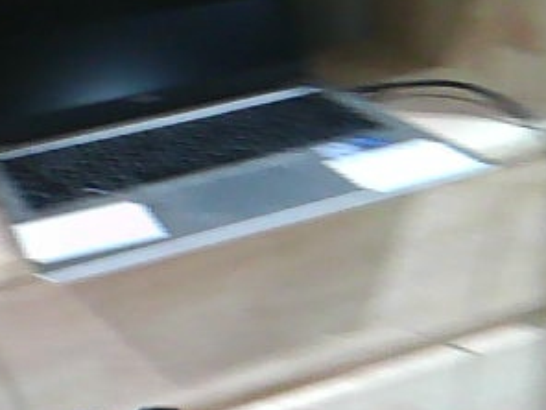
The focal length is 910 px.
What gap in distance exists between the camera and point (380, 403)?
73.9cm

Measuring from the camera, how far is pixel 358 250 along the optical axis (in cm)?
67.3

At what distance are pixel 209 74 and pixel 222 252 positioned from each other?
20.5cm

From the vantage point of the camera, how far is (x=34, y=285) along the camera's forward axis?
1.830 feet

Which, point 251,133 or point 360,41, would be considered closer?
point 251,133

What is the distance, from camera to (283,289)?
0.654 meters

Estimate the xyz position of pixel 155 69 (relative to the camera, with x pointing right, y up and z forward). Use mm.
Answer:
(-95, 111, 749)

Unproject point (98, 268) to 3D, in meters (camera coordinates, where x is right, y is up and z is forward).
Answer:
(-0.098, -0.036, 0.507)

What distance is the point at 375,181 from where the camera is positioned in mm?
606

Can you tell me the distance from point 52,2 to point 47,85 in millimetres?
68

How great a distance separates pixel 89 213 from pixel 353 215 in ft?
0.630

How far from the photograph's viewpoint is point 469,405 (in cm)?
78.8

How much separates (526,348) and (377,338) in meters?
0.149

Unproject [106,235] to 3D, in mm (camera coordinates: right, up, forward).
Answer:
(-100, -18, 544)

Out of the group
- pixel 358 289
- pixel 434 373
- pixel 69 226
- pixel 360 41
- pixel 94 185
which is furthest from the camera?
pixel 360 41

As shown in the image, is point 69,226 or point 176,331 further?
point 176,331

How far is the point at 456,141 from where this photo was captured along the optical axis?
69.0 cm

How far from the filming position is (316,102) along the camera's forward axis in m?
0.744

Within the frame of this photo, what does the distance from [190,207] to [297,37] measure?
272 millimetres

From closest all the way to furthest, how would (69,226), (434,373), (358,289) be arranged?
(69,226)
(358,289)
(434,373)

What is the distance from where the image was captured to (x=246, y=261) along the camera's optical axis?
0.630 meters

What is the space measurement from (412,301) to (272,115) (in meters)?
0.177
